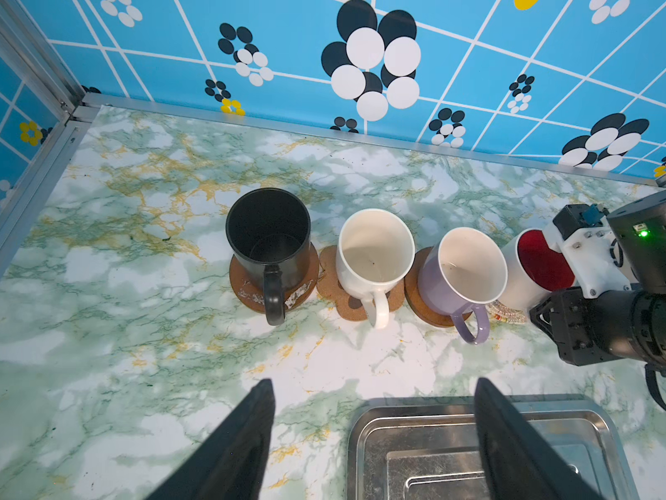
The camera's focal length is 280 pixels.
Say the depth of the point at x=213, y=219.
approximately 40.4 centimeters
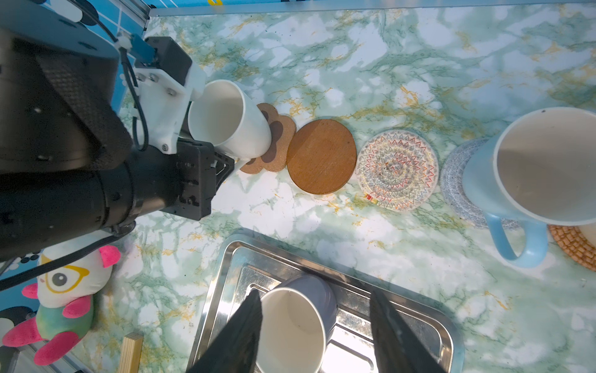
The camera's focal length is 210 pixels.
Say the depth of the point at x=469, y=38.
approximately 29.3 centimeters
